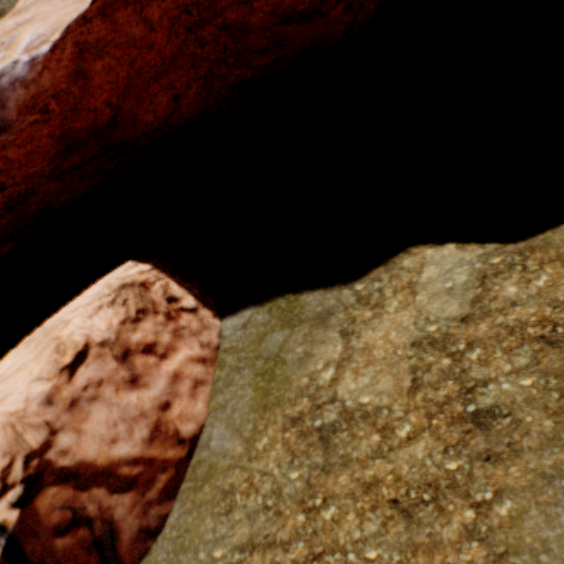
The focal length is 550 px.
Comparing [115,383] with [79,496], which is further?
[115,383]

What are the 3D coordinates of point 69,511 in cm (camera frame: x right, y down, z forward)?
(-450, 483, 1120)

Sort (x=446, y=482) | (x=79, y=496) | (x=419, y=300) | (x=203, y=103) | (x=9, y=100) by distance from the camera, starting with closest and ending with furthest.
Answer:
1. (x=446, y=482)
2. (x=79, y=496)
3. (x=419, y=300)
4. (x=9, y=100)
5. (x=203, y=103)

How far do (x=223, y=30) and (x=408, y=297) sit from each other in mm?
11428

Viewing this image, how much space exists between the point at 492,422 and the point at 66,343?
9.72 meters

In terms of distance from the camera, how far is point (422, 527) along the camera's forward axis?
32.3ft

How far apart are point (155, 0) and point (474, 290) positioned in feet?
41.0

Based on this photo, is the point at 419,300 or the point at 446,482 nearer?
the point at 446,482

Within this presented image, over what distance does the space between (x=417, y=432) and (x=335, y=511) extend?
219 centimetres

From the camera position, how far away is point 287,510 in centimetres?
1093

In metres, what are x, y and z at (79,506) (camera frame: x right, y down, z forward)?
(-4.31, 4.75, 11.30)

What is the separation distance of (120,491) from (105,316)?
4.40 metres

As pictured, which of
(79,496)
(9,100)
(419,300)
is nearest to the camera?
(79,496)

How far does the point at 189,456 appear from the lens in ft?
41.1

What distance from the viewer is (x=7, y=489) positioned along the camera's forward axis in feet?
36.1

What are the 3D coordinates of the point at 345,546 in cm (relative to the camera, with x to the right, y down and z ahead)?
(110, 480, 1010)

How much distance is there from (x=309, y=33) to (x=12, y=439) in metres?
15.9

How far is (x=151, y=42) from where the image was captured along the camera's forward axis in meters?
17.4

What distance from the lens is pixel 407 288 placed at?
514 inches

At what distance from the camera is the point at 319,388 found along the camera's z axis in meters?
12.3

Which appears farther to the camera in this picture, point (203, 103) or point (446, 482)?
point (203, 103)

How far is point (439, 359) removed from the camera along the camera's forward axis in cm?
1168

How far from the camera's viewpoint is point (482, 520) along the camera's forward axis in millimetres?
9575
